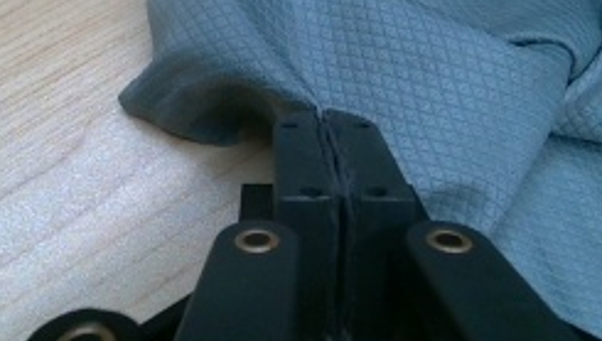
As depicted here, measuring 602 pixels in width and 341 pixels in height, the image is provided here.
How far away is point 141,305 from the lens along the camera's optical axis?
12.4 centimetres

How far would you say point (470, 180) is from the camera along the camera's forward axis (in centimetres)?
11.0

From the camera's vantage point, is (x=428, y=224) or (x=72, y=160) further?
(x=72, y=160)

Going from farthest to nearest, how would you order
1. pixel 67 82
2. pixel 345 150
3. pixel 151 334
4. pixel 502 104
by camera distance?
pixel 67 82 > pixel 502 104 > pixel 345 150 > pixel 151 334

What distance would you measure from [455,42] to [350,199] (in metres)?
0.06

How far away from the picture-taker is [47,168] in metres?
0.13

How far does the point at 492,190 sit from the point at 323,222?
4.9 cm

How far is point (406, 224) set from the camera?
0.262 feet

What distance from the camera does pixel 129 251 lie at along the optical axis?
128mm

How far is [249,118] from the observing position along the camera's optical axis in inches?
5.14

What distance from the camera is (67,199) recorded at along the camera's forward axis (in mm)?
130

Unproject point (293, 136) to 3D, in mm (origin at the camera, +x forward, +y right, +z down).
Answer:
(96, -1, -6)

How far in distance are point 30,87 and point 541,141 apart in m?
0.13

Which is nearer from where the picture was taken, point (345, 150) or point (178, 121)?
point (345, 150)

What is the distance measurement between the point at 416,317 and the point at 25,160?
0.11 m

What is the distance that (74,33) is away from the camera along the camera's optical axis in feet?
0.48

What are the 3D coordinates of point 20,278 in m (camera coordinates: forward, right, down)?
(0.122, -0.065, 0.025)

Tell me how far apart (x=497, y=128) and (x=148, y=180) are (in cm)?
8.3

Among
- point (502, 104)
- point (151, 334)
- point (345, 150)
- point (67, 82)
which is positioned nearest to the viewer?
point (151, 334)

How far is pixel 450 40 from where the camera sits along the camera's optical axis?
0.12m

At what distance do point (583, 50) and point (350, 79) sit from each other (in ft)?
0.24

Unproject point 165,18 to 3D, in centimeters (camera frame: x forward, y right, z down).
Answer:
(12.0, -3.1, -3.5)

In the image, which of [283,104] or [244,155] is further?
[244,155]
